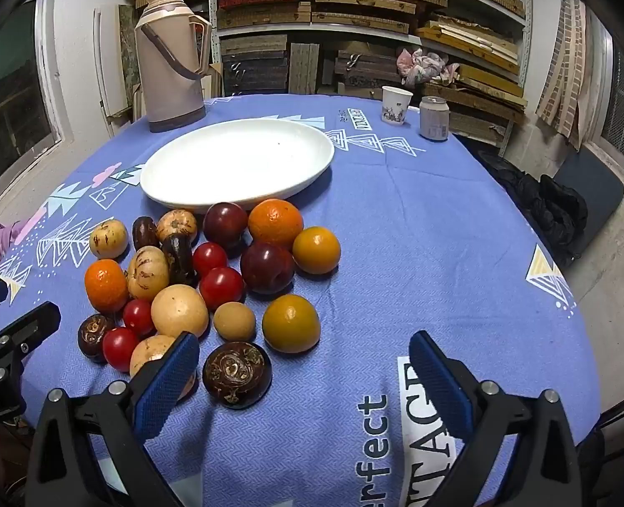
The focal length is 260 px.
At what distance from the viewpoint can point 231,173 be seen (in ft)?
1.033

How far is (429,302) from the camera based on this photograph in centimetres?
19.4

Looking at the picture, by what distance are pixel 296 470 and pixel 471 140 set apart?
1.726 metres

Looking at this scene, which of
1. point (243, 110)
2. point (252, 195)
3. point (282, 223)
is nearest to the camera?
point (282, 223)

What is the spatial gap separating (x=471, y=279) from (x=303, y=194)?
0.669ft

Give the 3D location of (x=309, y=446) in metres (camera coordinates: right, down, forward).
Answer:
(0.000, 0.110, 0.116)

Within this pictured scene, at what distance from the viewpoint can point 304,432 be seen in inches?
4.83

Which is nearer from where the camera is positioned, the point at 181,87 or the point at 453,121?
the point at 181,87

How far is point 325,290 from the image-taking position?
0.200 metres

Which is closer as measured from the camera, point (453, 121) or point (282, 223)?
point (282, 223)

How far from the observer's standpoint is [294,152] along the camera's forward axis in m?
0.352

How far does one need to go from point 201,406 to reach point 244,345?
5.1 cm

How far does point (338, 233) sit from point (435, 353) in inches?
6.83

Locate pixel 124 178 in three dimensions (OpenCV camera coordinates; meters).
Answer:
(-0.314, -0.131, 0.333)

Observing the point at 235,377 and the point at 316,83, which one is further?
the point at 316,83

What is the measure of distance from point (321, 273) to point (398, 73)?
58.21 inches

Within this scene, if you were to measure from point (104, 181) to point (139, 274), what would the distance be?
0.332m

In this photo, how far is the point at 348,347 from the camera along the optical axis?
16.6 cm

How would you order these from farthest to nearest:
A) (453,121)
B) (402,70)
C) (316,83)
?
(316,83) > (453,121) > (402,70)

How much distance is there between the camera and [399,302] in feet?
0.633

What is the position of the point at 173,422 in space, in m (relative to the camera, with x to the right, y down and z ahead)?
(-0.086, 0.106, 0.116)

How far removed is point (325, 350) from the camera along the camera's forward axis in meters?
0.163

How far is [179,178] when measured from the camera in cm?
30.6
